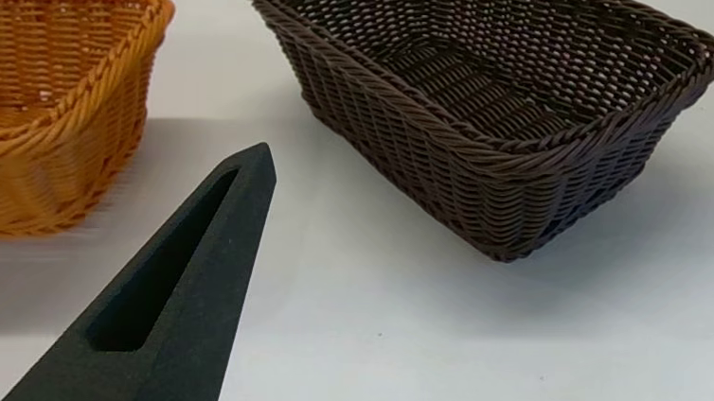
Query: farther from camera: the spot at (669, 186) or the dark basket at (487, 69)?
Result: The dark basket at (487, 69)
Query: In the actual world, the spot at (660, 205) is how far from the spot at (343, 196)?
Result: ~202mm
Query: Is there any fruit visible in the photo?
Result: No, none is visible.
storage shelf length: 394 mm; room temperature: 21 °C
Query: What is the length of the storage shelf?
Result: 394 mm
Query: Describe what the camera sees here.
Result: Two woven baskets sit on a plain white surface, an orange-tan one cut off at the left edge and a dark brown one at the upper right. Both look empty in the parts that can be seen. A black, tapered gripper finger with a long slot reaches in from the lower left.
